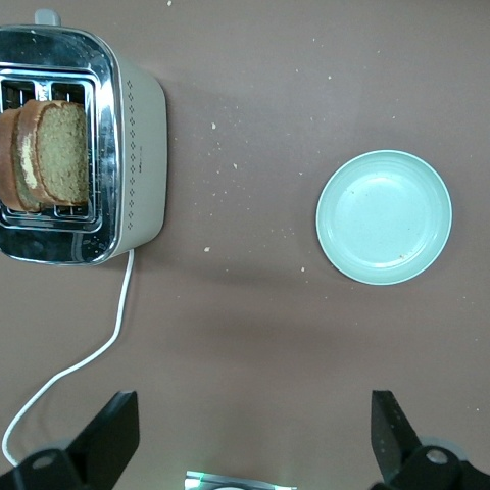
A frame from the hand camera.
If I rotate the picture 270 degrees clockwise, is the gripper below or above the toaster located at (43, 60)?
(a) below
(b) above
b
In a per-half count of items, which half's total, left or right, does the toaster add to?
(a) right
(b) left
b
